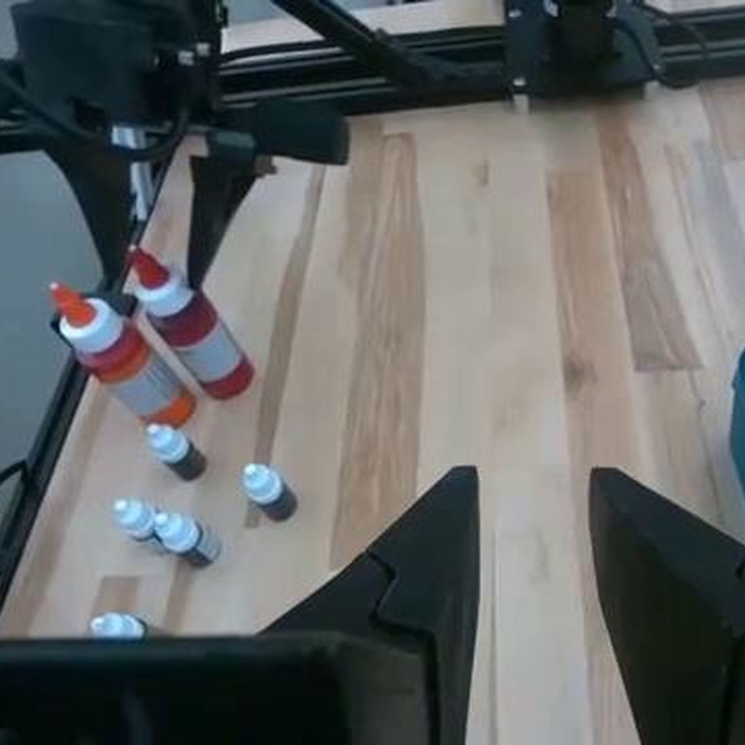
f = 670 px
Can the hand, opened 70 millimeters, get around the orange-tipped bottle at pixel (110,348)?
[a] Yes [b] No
[a] Yes
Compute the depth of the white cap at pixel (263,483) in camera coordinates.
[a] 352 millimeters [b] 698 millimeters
[a] 352 millimeters
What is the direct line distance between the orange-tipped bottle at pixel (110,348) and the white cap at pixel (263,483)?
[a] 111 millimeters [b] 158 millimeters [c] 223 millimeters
[a] 111 millimeters
